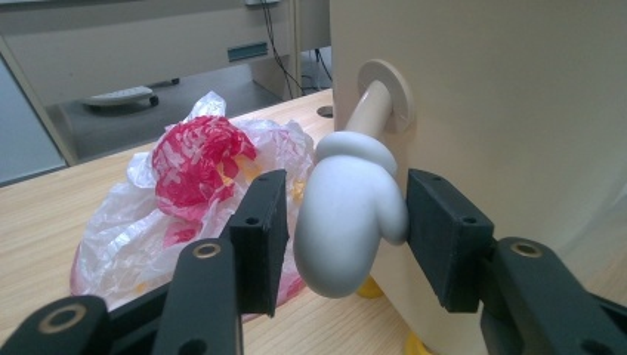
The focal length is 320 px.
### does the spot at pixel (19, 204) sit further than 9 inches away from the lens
yes

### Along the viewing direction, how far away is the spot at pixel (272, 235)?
about 3.1 inches

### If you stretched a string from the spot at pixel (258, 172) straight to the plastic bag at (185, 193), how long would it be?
about 2.8 inches

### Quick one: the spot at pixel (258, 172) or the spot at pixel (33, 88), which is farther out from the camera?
the spot at pixel (33, 88)

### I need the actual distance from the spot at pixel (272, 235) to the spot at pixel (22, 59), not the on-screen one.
about 58.1 inches

